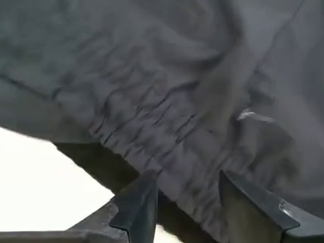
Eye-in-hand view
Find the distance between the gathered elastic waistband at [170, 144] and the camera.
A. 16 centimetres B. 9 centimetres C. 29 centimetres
A
